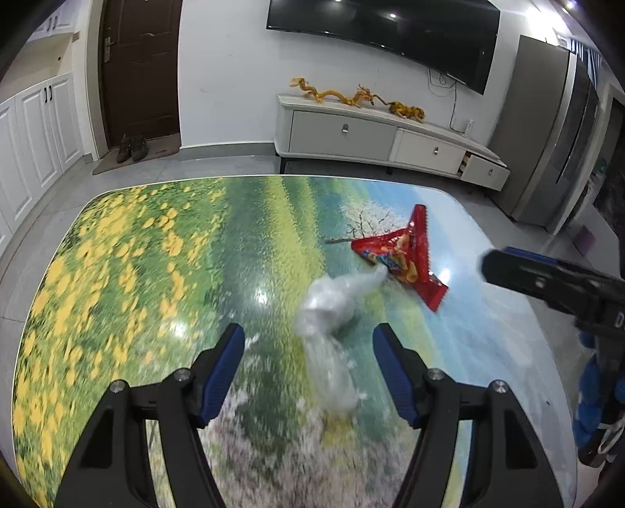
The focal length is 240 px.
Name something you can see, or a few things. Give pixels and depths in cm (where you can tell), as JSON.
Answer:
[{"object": "red snack wrapper", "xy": [406, 254], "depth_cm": 17.5}, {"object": "crumpled clear plastic bag", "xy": [332, 308]}, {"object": "table", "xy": [129, 281], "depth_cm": 16.5}]

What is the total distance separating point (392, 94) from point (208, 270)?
1596mm

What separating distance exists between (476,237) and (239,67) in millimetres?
1386

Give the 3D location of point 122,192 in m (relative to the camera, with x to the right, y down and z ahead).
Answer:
(-0.259, -0.098, 0.247)

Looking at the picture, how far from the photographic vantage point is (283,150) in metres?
1.124

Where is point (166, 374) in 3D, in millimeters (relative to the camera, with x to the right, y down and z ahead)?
(-93, 73, 124)

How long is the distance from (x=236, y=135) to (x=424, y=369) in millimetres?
1532

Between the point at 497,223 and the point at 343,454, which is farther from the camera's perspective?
the point at 497,223

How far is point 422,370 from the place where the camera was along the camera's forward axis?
0.077m

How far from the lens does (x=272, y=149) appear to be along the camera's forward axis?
1.372m

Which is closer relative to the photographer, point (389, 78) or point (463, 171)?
point (389, 78)

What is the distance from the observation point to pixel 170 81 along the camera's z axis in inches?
48.87

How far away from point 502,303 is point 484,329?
59mm

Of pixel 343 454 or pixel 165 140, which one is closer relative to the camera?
pixel 343 454

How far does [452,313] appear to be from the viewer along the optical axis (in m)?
0.186

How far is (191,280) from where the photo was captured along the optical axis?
0.176m

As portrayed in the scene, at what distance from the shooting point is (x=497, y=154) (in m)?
1.446

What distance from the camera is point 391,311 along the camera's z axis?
0.596 feet
